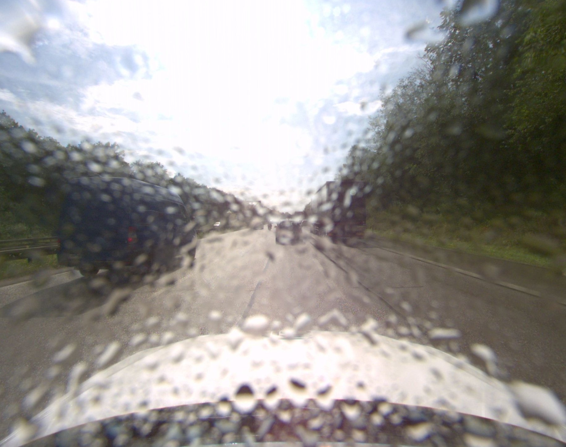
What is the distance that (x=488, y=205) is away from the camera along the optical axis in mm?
19990

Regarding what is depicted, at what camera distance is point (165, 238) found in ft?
30.1

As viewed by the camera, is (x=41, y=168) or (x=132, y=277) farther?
(x=41, y=168)

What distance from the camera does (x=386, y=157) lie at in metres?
36.1

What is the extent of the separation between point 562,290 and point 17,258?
13.7 meters

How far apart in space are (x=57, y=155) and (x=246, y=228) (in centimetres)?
3555

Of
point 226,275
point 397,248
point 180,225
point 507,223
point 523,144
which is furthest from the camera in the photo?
point 523,144

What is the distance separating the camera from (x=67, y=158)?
164 feet

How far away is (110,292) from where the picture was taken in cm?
649

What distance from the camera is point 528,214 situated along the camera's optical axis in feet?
51.2

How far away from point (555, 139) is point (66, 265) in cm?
2171

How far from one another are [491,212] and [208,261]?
17.9m

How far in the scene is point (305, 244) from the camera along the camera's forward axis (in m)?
17.8

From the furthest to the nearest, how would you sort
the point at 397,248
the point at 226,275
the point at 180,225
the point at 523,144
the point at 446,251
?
the point at 523,144 > the point at 397,248 > the point at 446,251 > the point at 180,225 > the point at 226,275

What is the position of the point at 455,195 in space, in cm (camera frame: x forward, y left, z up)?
(2578, -1480, 236)

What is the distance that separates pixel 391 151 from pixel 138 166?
62586mm

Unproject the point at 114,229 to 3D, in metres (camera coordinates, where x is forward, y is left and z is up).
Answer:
(6.70, 3.77, -0.13)

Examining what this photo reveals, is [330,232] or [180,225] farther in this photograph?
[330,232]

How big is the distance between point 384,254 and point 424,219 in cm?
1587

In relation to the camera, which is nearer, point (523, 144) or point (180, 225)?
point (180, 225)

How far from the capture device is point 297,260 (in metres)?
11.1

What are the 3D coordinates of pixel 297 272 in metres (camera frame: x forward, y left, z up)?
(8.64, -0.40, -1.38)

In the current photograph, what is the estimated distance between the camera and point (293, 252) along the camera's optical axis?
1371 centimetres
